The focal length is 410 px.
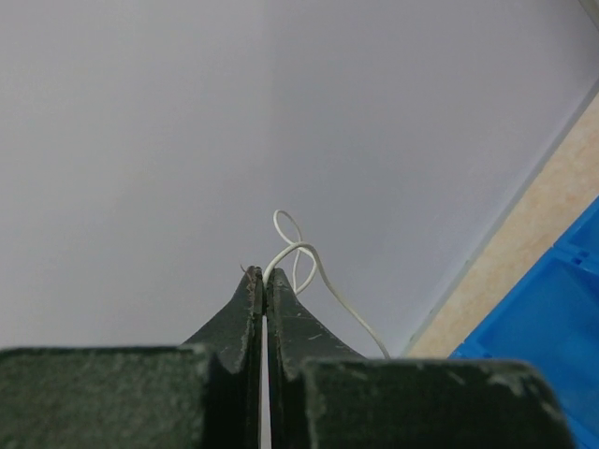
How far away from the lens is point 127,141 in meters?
0.516

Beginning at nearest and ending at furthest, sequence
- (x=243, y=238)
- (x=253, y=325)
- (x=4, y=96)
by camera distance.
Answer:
(x=253, y=325)
(x=4, y=96)
(x=243, y=238)

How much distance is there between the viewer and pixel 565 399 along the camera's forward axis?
0.486 metres

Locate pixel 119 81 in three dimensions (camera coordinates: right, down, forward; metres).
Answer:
(-0.232, -0.184, 0.501)

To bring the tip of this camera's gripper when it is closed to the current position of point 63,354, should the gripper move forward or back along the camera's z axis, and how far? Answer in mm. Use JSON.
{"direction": "back", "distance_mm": 116}

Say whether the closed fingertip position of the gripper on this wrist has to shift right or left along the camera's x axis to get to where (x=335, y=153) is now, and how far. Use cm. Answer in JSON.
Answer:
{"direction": "right", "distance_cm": 6.6}

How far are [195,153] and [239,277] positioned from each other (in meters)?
0.193

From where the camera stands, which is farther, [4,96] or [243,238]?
[243,238]

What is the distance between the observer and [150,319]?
1.856 feet

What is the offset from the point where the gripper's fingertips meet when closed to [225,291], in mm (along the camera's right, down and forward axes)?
(-100, 81, 451)

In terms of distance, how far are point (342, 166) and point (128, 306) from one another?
0.377 metres

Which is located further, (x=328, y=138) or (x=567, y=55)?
(x=567, y=55)

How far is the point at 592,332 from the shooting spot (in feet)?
1.677

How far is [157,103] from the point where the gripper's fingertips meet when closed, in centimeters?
45.0

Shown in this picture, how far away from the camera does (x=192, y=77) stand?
53.2 cm

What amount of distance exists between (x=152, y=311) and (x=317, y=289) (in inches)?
10.11

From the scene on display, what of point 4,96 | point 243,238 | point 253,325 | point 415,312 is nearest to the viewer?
point 253,325

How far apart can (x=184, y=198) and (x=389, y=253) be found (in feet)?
1.145

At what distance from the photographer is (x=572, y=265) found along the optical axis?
0.464 meters

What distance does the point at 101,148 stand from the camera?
1.659 ft

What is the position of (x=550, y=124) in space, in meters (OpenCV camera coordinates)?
(0.451, -0.180, 0.761)

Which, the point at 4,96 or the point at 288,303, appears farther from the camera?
the point at 4,96

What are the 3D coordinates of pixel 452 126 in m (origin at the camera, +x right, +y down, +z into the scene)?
(0.252, -0.162, 0.690)

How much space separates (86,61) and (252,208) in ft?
0.947

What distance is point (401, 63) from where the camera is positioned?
63.7 cm

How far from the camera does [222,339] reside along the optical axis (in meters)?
0.085

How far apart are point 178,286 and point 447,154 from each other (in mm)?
486
